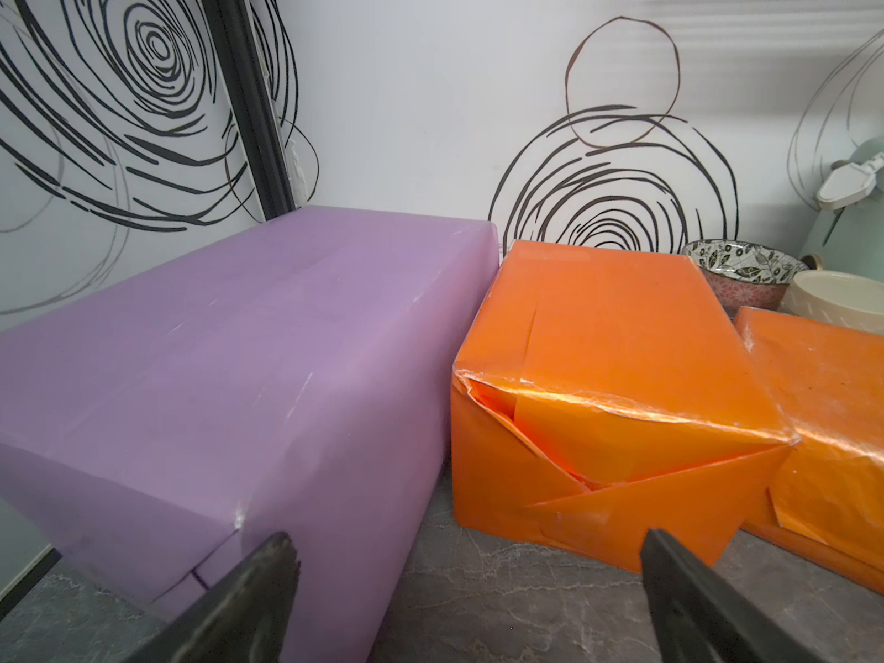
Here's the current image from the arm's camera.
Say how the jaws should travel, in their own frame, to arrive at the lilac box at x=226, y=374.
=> 9 cm to the left, 2 cm up and 5 cm forward.
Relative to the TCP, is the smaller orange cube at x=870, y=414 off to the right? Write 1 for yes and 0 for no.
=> 1
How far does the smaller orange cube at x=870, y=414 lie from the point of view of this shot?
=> Around 19 cm.
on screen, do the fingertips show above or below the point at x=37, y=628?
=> Above.
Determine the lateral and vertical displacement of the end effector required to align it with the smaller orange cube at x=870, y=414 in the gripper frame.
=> 21 cm to the right and 3 cm down.
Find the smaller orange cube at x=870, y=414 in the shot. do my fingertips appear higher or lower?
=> Lower.
